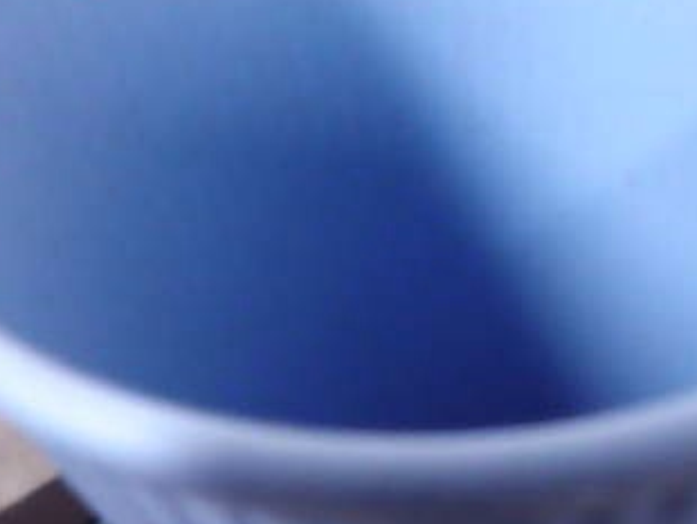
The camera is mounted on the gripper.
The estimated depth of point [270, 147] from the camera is 11.4 cm.
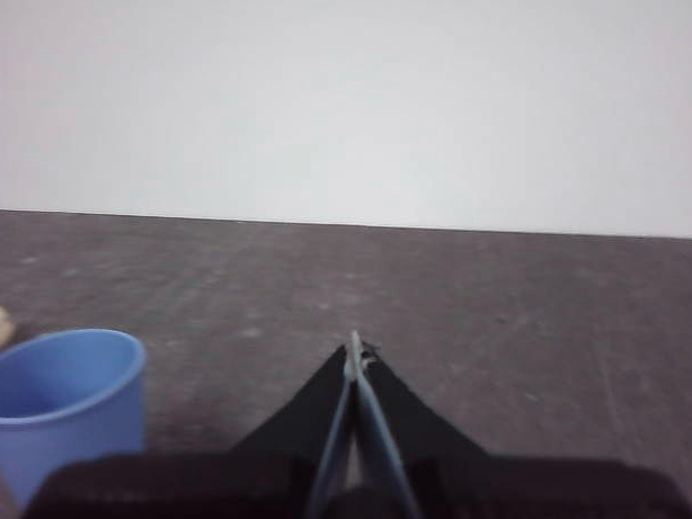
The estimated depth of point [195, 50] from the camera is 71.4 cm.
